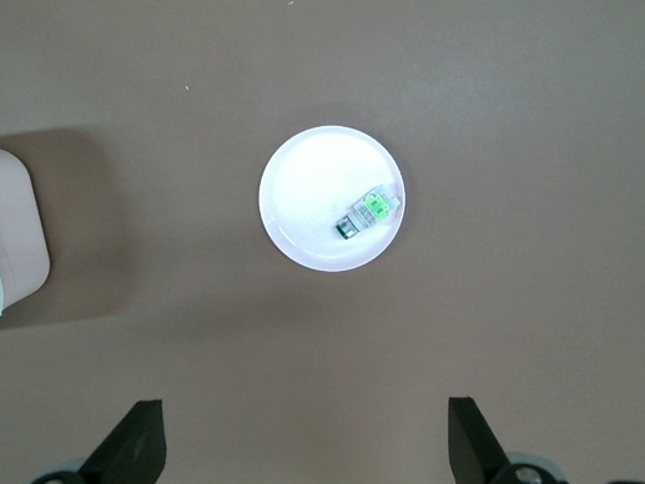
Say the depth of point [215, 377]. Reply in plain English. From where the picture was taken, point [215, 377] is about 67.9cm away.
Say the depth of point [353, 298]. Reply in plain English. From where the picture was taken, point [353, 298] is about 64.5cm away.
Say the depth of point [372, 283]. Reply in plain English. From where the picture was taken, point [372, 283] is about 64.0cm away.
